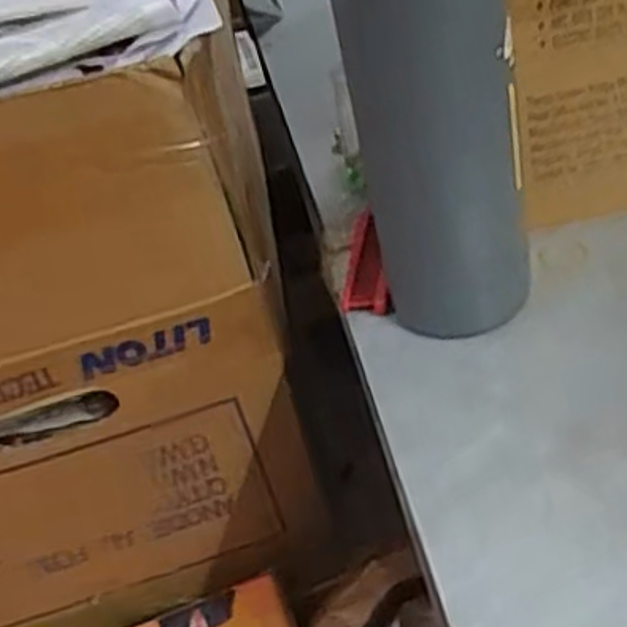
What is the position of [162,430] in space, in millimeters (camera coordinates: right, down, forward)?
(-102, 82, 661)

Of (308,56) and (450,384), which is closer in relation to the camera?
(450,384)

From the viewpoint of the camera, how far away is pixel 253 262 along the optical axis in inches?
23.47

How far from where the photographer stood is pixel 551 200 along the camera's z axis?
0.562 metres

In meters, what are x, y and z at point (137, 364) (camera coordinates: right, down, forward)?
(-0.111, 0.033, 0.620)

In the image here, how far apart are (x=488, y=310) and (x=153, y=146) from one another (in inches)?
8.41

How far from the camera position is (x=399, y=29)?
42.9 cm

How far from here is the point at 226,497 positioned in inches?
28.02

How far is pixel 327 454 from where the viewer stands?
3.113 feet

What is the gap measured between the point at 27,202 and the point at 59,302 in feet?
0.224

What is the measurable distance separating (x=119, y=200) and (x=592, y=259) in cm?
28.4

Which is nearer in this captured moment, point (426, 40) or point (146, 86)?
point (426, 40)

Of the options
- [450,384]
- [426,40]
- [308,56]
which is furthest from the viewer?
[308,56]

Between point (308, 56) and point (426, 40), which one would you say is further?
point (308, 56)

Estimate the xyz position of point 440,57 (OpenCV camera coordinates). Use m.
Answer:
(0.063, -0.126, 0.440)

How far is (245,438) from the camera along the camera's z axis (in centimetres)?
68.2

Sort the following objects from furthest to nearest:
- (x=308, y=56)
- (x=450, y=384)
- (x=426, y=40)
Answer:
(x=308, y=56)
(x=450, y=384)
(x=426, y=40)

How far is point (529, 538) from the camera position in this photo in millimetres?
391

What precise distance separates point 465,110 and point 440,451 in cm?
17.7

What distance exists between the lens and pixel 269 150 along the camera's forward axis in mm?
1374

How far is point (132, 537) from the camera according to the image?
71.7cm

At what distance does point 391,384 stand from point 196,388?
19.6cm

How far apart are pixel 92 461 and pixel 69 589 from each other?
13.1 cm
